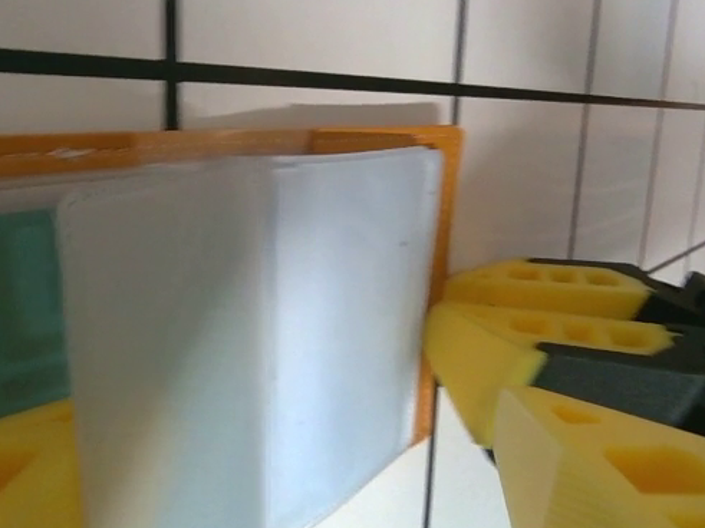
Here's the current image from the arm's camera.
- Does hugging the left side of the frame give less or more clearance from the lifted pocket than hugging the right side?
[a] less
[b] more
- a
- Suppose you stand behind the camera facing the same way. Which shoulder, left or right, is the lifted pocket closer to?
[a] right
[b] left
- b
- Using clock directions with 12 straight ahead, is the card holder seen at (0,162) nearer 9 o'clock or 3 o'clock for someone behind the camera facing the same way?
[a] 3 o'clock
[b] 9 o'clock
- b
